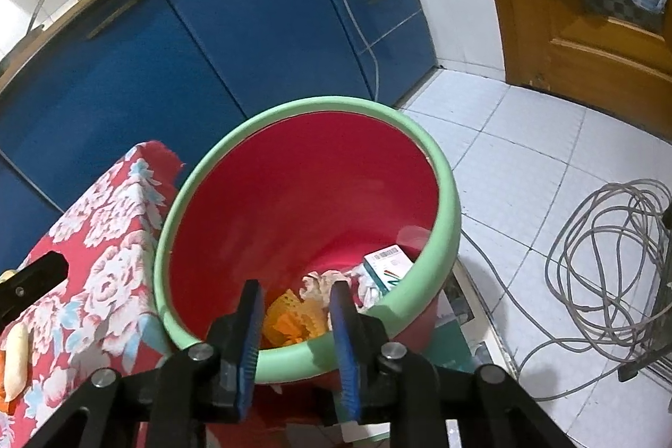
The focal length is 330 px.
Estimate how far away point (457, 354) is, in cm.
32.0
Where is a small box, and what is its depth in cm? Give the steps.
Pixel: (387, 266)
Edges: (370, 278), (406, 254)
Apparent size = √((406 - 370)² + (278 - 254)²) = 43 px
Actual size ≈ 5.4 cm
Distance from the camera = focal length · actual size / apparent size = 330 · 5.4 / 43 = 41.4 cm
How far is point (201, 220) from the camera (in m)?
0.31
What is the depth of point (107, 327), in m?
0.21
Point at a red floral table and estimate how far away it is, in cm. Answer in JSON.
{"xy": [103, 237], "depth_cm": 31.0}
